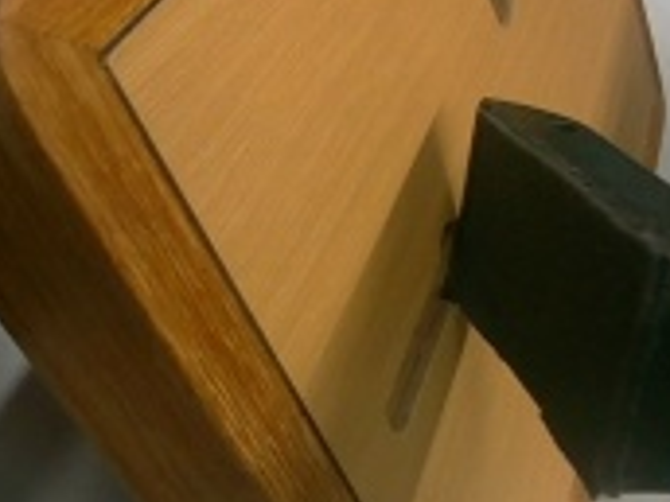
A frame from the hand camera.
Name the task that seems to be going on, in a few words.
Working close to a wooden panel
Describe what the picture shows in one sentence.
A dark, blocky gripper finger is close to a light wood-grain panel with a darker wooden border and a slot in its surface, seen at a tilted angle.
Given the spot at 395,188 and the spot at 60,313, return the one farther from the camera. Answer in a sentence.
The spot at 395,188 is further away.
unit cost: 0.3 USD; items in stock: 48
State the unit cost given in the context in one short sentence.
The unit cost is 0.3 USD.
Who's farther from the camera here, the board @ 286,83 or the spot at 621,1? Answer in a sentence.
My answer is the spot at 621,1.
camera to the spot at 399,157 distance pls
No need to be exact. Answer in a sentence.
Its depth is about 10 centimeters.
